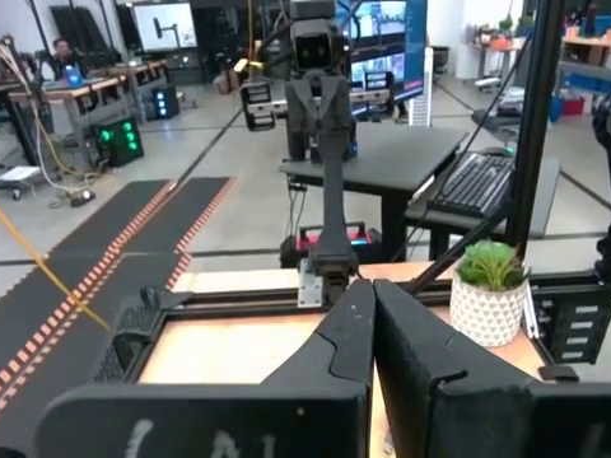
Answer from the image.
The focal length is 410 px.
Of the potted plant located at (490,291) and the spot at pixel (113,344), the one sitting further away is the spot at pixel (113,344).
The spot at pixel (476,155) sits one hundred forty-two centimetres from the camera.
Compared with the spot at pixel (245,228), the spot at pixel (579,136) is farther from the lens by one hundred sixty-six centimetres.
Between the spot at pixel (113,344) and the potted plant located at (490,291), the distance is seventy-three centimetres.
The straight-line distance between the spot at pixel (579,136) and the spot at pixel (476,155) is four hundred fifty-five centimetres.
